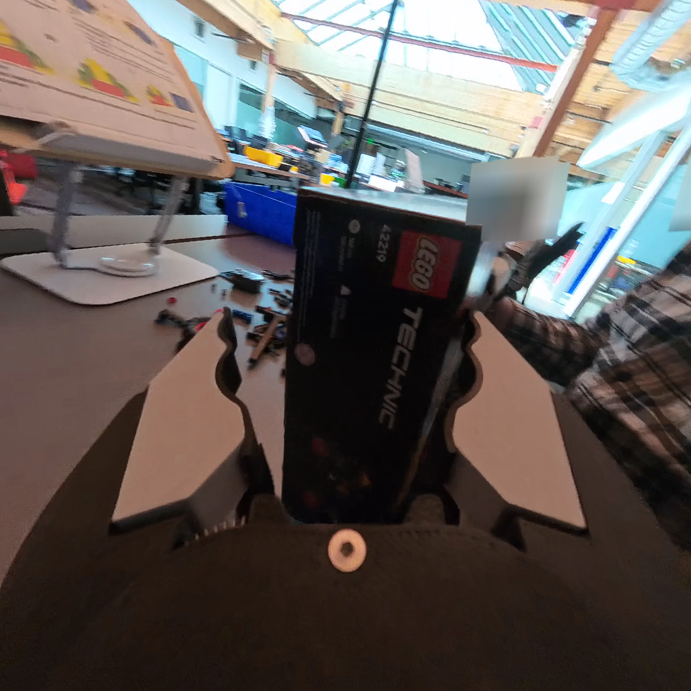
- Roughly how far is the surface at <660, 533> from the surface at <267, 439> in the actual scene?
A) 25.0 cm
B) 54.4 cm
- A
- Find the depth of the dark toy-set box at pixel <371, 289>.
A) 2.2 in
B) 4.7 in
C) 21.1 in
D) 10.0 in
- B
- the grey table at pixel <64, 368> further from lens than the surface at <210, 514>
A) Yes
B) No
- A
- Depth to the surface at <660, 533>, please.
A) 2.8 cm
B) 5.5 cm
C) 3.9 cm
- B
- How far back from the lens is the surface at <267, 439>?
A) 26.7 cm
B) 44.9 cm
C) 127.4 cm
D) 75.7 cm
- A
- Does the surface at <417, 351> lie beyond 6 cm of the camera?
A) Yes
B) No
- A
